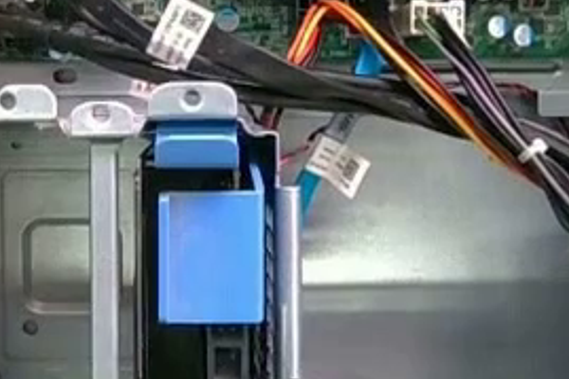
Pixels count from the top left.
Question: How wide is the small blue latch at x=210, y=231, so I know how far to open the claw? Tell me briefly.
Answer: It's about 2.0 centimetres across.

